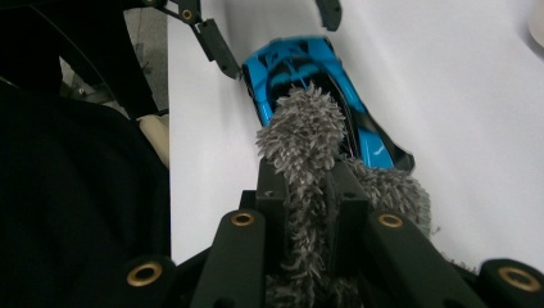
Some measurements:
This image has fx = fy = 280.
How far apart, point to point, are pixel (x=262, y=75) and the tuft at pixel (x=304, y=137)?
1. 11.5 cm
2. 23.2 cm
1. 11.5 cm
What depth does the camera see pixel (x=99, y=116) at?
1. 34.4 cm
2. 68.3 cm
1. 34.4 cm
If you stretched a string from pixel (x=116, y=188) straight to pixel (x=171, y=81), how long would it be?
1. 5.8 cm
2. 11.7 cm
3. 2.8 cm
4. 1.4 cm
2. 11.7 cm
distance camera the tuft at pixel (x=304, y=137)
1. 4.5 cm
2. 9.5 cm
2. 9.5 cm
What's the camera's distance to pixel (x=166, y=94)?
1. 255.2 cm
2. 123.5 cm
2. 123.5 cm
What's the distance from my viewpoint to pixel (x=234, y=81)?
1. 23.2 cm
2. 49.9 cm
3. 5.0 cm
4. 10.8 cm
1. 23.2 cm
